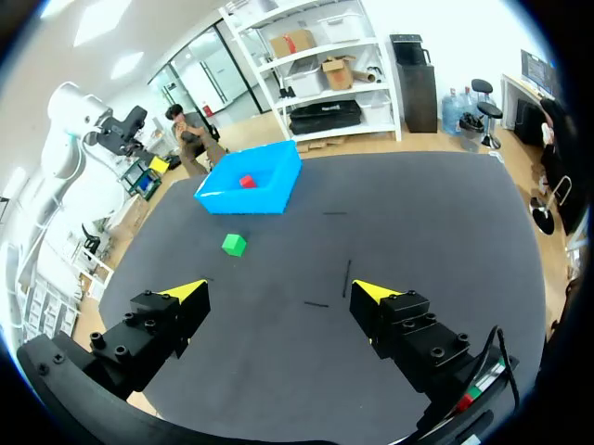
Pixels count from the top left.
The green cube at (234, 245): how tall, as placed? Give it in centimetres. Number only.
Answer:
2.8
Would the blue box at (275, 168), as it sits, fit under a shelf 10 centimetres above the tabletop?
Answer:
yes
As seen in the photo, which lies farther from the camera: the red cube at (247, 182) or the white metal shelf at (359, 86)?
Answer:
white metal shelf
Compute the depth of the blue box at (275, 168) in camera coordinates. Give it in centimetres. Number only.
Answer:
50.2
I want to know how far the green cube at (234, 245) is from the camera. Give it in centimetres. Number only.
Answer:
35.0
